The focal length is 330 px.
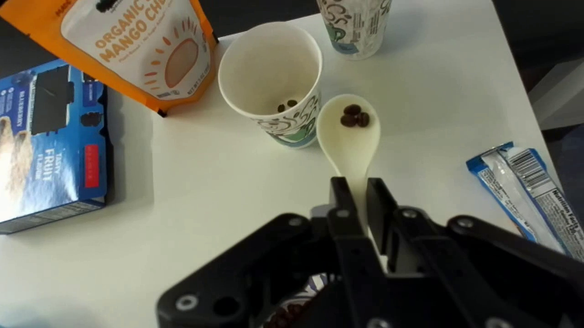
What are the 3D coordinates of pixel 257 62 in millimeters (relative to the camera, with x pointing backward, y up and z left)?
(-310, 96, 34)

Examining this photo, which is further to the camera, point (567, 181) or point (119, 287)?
point (567, 181)

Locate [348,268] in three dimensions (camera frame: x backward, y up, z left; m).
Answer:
(-0.090, -0.028, -0.015)

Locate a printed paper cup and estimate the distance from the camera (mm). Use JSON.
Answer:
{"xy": [299, 123], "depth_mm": 291}

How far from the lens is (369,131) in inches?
7.68

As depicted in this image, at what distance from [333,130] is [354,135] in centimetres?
1.3

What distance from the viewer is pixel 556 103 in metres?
0.805

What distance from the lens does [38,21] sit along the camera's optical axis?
0.229 meters

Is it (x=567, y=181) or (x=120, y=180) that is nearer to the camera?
(x=120, y=180)

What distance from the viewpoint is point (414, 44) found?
37.2 centimetres

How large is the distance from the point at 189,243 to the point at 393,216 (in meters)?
0.285

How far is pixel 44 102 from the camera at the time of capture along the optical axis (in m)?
0.403

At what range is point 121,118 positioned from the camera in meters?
0.427

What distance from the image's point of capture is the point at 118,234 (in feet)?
1.251

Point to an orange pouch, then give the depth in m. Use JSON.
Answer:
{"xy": [150, 50], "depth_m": 0.318}

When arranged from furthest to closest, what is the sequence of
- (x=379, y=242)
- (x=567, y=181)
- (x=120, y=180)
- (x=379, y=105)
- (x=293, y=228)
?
(x=567, y=181)
(x=120, y=180)
(x=379, y=105)
(x=379, y=242)
(x=293, y=228)

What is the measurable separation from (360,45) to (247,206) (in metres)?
0.208

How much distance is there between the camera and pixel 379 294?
3.08 inches

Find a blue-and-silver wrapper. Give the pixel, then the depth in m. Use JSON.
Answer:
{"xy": [531, 196], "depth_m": 0.281}

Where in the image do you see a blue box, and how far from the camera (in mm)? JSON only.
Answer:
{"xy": [64, 151], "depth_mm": 378}

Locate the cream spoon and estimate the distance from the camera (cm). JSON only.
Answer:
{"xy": [349, 151], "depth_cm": 19.0}

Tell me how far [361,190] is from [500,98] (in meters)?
0.250
